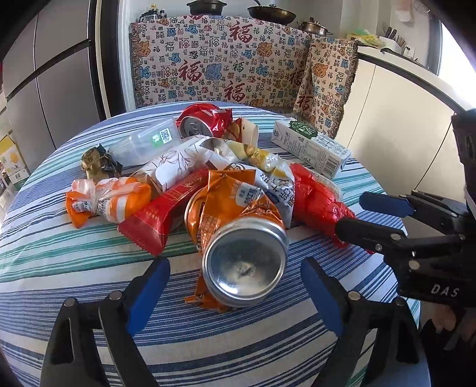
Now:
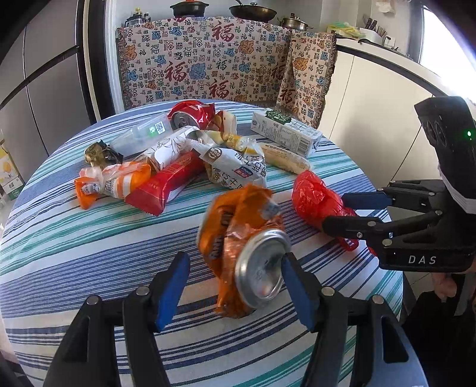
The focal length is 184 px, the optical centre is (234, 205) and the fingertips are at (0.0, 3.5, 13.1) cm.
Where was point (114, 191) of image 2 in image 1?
[107, 215]
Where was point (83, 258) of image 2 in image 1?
[72, 288]
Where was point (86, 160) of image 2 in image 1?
[82, 167]
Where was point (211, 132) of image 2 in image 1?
[232, 143]
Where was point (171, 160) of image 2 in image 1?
[177, 179]
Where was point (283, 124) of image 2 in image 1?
[310, 139]
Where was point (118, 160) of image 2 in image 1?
[117, 171]
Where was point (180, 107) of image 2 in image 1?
[192, 111]
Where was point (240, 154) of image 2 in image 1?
[267, 175]
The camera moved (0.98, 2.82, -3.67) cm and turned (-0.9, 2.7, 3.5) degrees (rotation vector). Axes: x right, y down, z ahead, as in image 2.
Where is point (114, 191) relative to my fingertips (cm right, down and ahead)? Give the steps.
Same point in image 1: (107, 215)
Lens distortion: too large to triangulate
Depth ≈ 16.9 cm
Right of the camera ≈ -13.0 cm
Down from the camera ≈ -1.5 cm
Offset = (right, down, depth) − fingertips = (-13.0, -1.5, 16.9) − (0.0, 3.5, 13.1) = (-13.0, -5.0, 3.8) cm
Between the fingers? no
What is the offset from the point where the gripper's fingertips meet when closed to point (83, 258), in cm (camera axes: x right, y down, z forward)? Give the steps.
Same point in image 1: (72, 288)
Lens distortion: too large to triangulate
Depth ≈ 13.7 cm
Right of the camera ≈ -15.7 cm
Down from the camera ≈ 5.5 cm
Offset = (right, down, depth) − fingertips = (-15.7, 5.5, 13.7) − (0.0, 3.5, 13.1) = (-15.7, 2.0, 0.6) cm
Between the fingers? no
